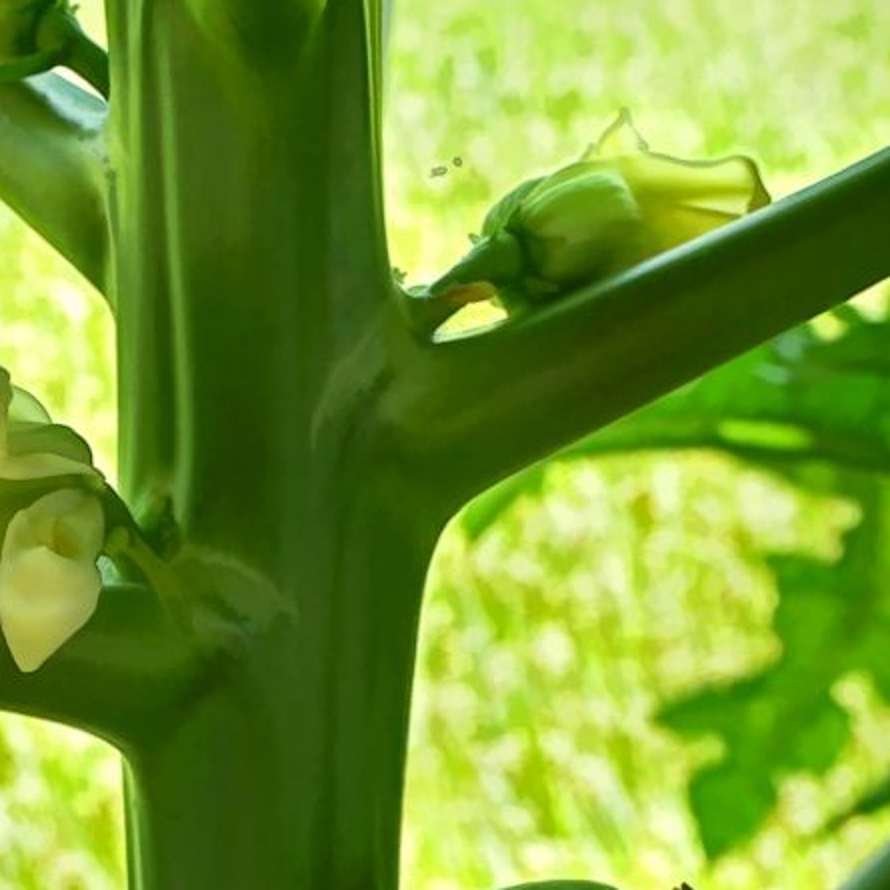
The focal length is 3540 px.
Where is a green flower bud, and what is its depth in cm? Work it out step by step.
Location: (599, 217)
Edge pixels: (431, 289), (755, 161)
Apparent size = √((755 - 431)² + (289 - 161)²) = 348 px
Actual size ≈ 6.5 cm
Distance = focal length × actual size / apparent size = 3540 × 6.5 / 348 = 66.1 cm
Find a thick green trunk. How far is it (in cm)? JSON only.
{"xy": [259, 735], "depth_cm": 64.3}
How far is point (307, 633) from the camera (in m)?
0.64
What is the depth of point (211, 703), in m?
0.64
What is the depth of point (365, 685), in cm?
65.2
